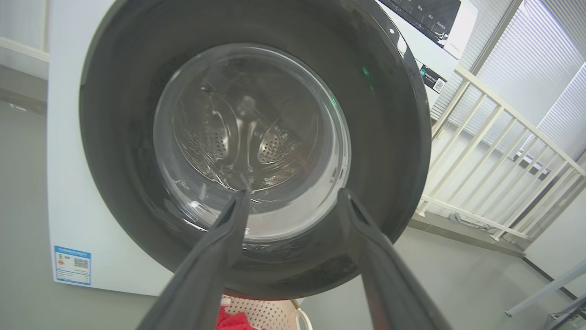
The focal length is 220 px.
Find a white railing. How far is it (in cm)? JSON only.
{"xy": [481, 187], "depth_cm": 176.7}
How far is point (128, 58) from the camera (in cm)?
27.9
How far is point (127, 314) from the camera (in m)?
0.467
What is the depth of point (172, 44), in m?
0.292
